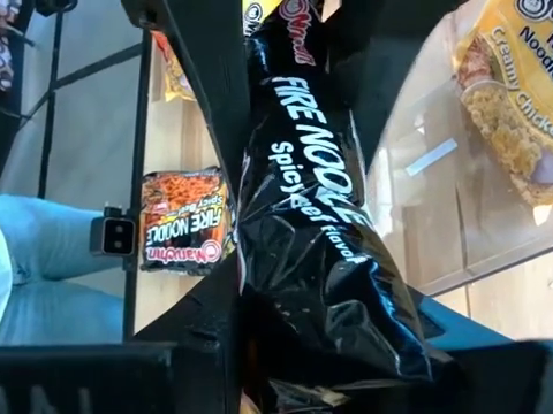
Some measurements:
3D dist the surface at (212, 62) to the surface at (161, 271):
39.4 centimetres.
the surface at (112, 128) distance to camera:
184.5 centimetres.
the dark packet seen at (328, 344) depth value:
6.2 centimetres.
line length the dark packet seen at (328, 344) to the surface at (21, 351):
4.4 centimetres.
the surface at (161, 271) or the surface at (212, 62) in front:
The surface at (212, 62).
additional distance the surface at (487, 117) beyond the surface at (21, 351):
24.2 centimetres.
the surface at (342, 50)/the surface at (1, 133) closer to camera:
The surface at (342, 50).
